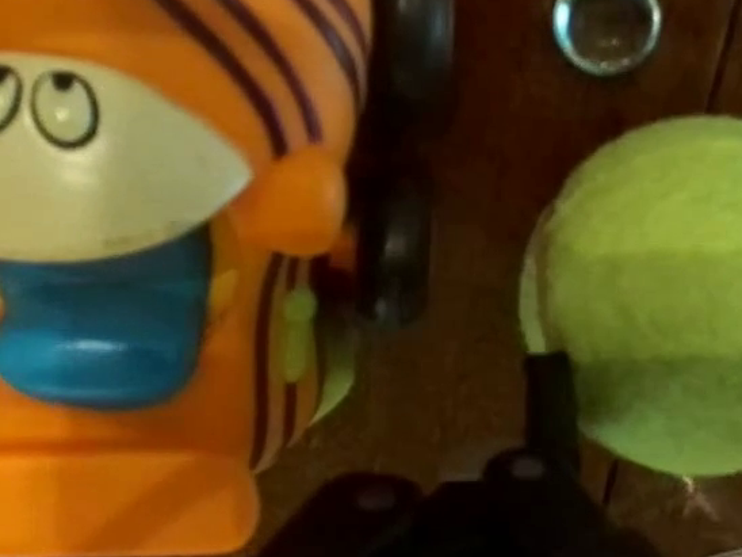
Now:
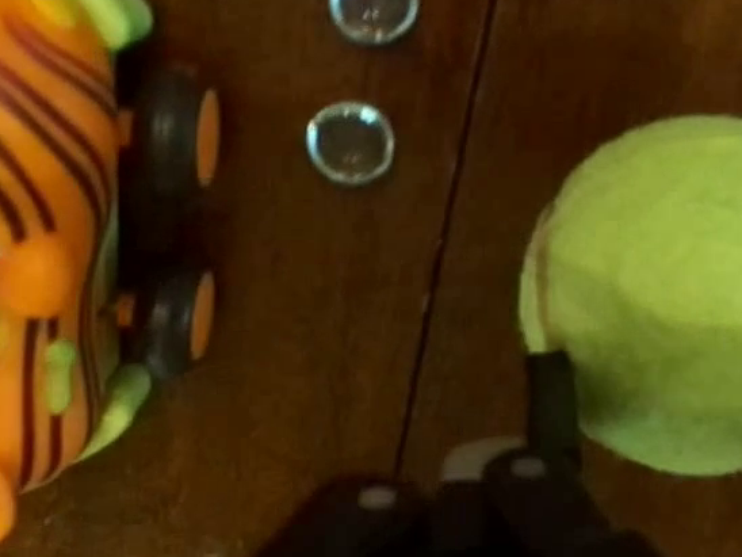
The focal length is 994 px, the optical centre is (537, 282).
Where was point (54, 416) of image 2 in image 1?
[289, 386]
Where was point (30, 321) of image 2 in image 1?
[272, 264]
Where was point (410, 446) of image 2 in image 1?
hidden
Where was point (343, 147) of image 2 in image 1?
[597, 26]
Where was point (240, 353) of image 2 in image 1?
[450, 295]
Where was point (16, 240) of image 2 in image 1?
[276, 155]
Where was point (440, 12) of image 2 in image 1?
out of view
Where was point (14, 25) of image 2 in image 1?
out of view
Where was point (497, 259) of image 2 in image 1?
out of view
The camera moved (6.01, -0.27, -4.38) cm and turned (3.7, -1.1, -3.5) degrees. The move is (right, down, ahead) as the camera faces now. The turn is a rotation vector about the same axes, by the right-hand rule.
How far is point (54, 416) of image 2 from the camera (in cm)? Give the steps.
In image 1: (289, 386)
Lens distortion: small
Corrected for the turn = (289, 386) rotated by (-3.7, 1.1, 3.5) degrees = (299, 436)
Disparity in x = 299 − 54 = 245 px
Pixels from centre = 299 − 537 = -238 px
Depth = (focal length × move right − pixels from centre × move ahead) / disparity = (994 × 6.01 − (-238) × (-4.38)) / 245 = (5973.94 − 1042.44) / 245 = 4931.5 / 245 = 20.1 cm
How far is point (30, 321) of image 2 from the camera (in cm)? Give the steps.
In image 1: (272, 264)
Lens distortion: small
Corrected for the turn = (272, 264) rotated by (-3.7, 1.1, 3.5) degrees = (292, 313)
Disparity in x = 292 − 30 = 262 px
Pixels from centre = 292 − 537 = -245 px
Depth = (focal length × move right − pixels from centre × move ahead) / disparity = (994 × 6.01 − (-245) × (-4.38)) / 262 = (5973.94 − 1073.1) / 262 = 4900.84 / 262 = 18.7 cm
